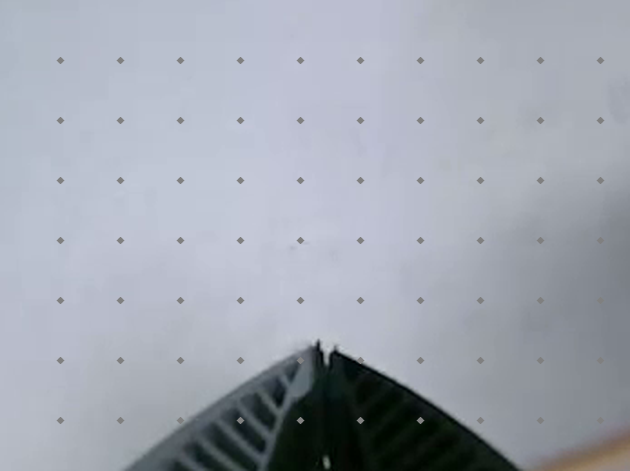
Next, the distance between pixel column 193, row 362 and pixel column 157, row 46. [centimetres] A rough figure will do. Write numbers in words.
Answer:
Thirteen centimetres
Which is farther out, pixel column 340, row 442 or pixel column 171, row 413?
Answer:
Pixel column 171, row 413
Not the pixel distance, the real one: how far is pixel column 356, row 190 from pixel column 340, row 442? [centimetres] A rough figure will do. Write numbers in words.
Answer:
Thirteen centimetres
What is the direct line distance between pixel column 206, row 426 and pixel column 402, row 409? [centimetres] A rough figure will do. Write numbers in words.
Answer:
Three centimetres
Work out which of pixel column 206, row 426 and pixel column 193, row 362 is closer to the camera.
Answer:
Pixel column 206, row 426
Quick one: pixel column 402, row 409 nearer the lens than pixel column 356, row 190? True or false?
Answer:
True
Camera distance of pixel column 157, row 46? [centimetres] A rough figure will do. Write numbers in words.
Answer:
Thirty centimetres
